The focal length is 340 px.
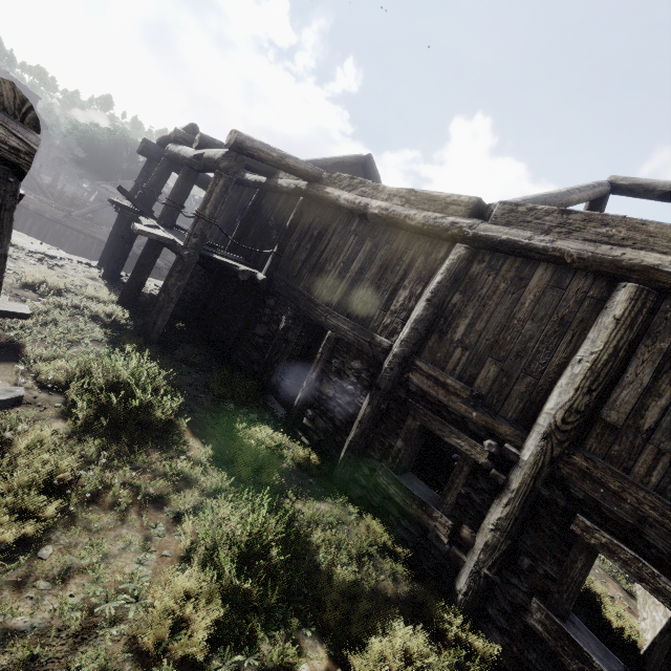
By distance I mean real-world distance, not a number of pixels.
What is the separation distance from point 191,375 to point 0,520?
14.7 ft

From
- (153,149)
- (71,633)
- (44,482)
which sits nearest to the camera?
(71,633)

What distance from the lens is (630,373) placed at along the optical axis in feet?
12.7

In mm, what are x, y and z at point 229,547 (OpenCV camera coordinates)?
(-1185, 2364, 3736)

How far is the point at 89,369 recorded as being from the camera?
515 centimetres

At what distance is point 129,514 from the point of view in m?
3.66

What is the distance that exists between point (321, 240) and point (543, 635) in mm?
7572

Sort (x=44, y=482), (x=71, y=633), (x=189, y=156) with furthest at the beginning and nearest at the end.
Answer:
(x=189, y=156)
(x=44, y=482)
(x=71, y=633)

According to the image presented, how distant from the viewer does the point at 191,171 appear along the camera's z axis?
874 cm

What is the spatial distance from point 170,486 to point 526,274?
5.70m

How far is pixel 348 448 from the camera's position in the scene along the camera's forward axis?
593 centimetres

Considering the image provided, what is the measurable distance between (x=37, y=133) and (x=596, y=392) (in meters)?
6.45

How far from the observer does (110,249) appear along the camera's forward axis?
1249 centimetres

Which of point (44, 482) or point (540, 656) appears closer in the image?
point (44, 482)

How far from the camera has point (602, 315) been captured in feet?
13.7

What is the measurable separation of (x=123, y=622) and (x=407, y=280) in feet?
18.7

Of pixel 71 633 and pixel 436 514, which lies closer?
pixel 71 633

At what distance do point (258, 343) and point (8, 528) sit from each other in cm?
574

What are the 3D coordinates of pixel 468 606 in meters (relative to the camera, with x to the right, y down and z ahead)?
(1.67, 3.42, 4.23)

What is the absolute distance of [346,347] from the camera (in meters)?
6.70

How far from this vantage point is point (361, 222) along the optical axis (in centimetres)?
738

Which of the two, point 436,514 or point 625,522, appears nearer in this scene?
point 625,522

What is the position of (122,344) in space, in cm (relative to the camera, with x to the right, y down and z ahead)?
(-457, 19, 719)
